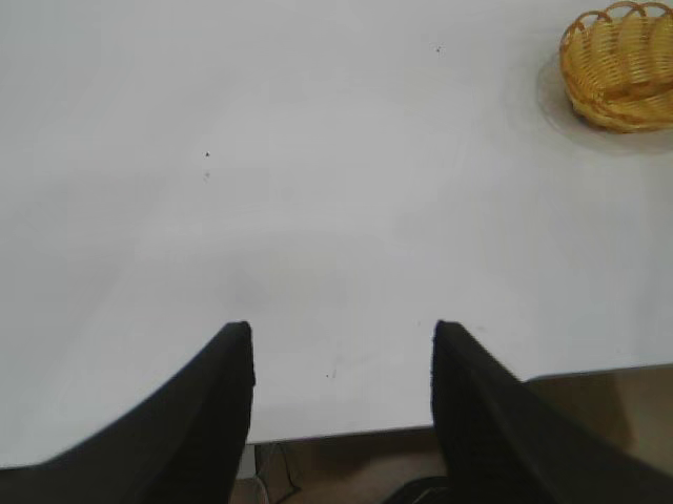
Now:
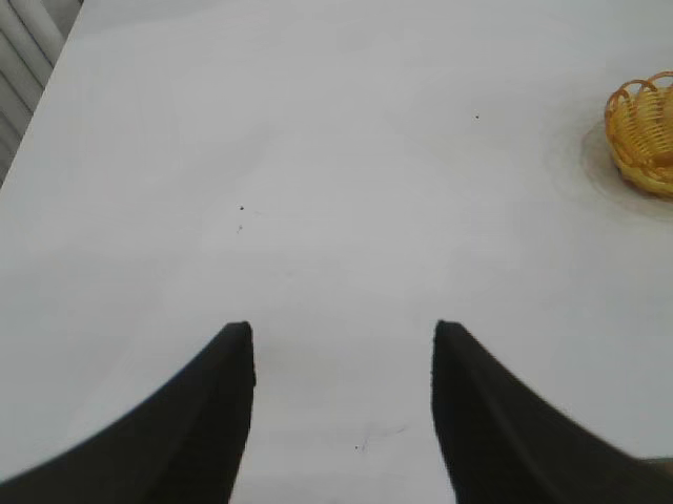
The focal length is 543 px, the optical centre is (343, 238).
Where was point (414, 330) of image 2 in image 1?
[378, 267]
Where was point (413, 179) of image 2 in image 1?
[375, 117]
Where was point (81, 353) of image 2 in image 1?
[61, 302]
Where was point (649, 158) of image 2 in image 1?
[600, 90]
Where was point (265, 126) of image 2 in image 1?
[224, 64]
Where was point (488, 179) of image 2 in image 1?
[447, 115]
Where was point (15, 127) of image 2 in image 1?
out of view
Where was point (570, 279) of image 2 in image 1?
[522, 213]
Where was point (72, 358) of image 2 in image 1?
[53, 307]
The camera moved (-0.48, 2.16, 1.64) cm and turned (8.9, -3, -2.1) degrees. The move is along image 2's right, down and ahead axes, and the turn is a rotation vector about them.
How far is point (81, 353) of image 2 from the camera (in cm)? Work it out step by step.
Same point in image 1: (61, 302)
Lens distortion: small
Corrected for the turn = (61, 302) rotated by (-8.9, 3, 2.1) degrees = (85, 377)
Shift in y = 377 - 353 = 24 px
Pixels from centre = 377 - 238 = 139 px
Depth = (focal length * move down - pixels from centre * move ahead) / shift = (543 * 2.16 - 139 * 1.64) / 24 = (1172.88 - 227.96) / 24 = 944.92 / 24 = 39.4 cm
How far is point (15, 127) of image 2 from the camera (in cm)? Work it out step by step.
Same point in image 1: out of view, so can't triangulate
Depth by eye: about 66.0 cm
